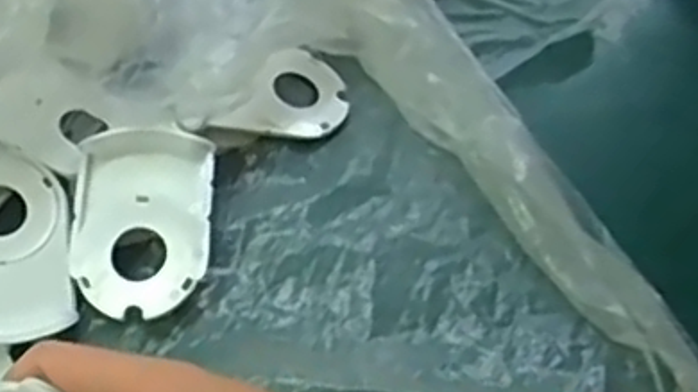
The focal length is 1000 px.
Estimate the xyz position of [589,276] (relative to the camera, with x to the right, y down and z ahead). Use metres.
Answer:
(0.100, 0.033, 0.435)

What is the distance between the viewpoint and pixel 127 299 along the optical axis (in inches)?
16.07

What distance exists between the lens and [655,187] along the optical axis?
52.1 centimetres

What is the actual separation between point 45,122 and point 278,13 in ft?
0.380

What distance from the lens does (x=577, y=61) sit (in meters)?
0.535

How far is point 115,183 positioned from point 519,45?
0.753 feet

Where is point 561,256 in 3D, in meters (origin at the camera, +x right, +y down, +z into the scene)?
(0.089, 0.025, 0.440)

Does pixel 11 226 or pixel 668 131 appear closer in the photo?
pixel 11 226

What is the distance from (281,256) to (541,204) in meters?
0.114

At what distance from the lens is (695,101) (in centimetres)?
54.5

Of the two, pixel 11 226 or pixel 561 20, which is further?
pixel 561 20

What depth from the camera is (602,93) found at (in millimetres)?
533

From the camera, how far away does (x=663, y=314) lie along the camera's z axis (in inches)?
16.89

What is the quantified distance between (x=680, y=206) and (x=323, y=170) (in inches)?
7.27

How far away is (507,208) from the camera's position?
1.510ft

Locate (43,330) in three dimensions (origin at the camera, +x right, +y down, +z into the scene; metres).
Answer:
(-0.121, 0.053, 0.396)

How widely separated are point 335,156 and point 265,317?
0.300ft

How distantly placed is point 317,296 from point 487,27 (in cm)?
19.2

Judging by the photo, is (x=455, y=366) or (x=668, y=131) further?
(x=668, y=131)

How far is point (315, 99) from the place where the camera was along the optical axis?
1.607 feet

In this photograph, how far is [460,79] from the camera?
46.8 centimetres
